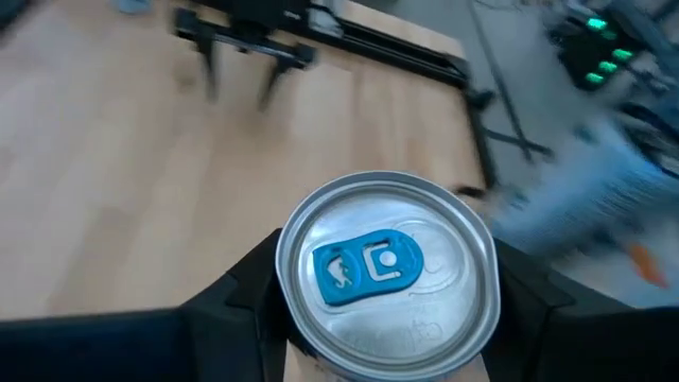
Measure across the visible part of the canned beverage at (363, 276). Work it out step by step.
True size ≈ 5.2 cm
Edge pixels: (278, 276), (497, 276)
Apparent size = 497 - 278 = 219 px
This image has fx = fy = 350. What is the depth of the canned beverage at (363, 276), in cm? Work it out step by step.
Distance from the camera = focal length * true size / apparent size = 350 * 5.2 / 219 = 8.3 cm
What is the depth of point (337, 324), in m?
0.076
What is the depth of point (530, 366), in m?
0.073
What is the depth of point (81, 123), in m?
0.401
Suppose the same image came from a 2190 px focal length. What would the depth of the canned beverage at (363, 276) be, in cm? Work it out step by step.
Distance from the camera = focal length * true size / apparent size = 2190 * 5.2 / 219 = 52.0 cm
